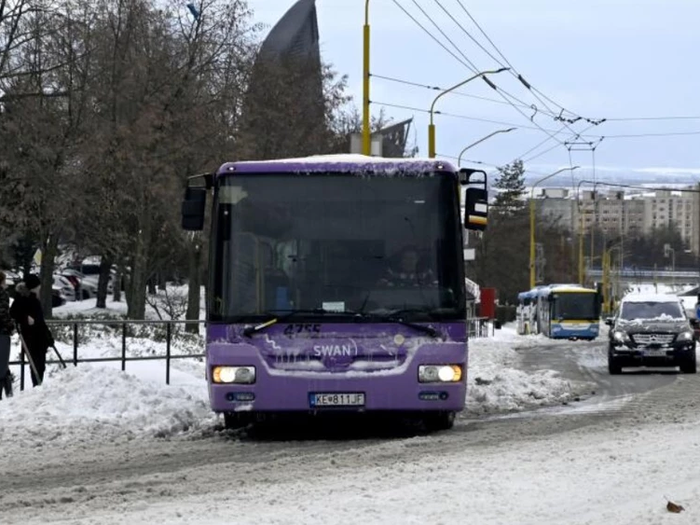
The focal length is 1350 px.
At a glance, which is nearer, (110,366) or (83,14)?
(110,366)

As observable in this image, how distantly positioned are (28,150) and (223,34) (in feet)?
46.1

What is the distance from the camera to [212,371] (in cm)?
1376

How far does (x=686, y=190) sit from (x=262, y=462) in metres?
54.0

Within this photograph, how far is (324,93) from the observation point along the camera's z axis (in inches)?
1865

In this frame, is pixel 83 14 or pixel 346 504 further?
pixel 83 14

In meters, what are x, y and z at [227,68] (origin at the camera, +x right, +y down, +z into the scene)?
(-3.59, -5.70, 39.50)

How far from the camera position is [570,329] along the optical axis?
65152 millimetres

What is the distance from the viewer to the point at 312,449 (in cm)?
1304

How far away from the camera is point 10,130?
25211 millimetres

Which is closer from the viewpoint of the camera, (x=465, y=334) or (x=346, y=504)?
(x=346, y=504)

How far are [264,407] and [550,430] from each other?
10.5 ft

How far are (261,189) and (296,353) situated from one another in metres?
1.78

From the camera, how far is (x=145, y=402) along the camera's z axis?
1603 centimetres

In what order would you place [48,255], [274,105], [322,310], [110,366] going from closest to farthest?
[322,310], [110,366], [48,255], [274,105]

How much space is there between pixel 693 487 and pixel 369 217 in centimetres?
523

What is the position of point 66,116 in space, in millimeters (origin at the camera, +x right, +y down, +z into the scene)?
(-6457, -3335, 30554)

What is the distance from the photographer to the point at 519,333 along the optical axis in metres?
78.0

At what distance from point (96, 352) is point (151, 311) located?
113 ft

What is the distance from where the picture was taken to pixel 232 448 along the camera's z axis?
43.6 ft

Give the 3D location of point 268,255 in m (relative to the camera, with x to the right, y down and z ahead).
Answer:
(-0.84, -0.07, 13.88)

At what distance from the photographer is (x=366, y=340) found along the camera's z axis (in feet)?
44.6

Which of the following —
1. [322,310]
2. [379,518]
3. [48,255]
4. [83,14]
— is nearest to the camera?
[379,518]
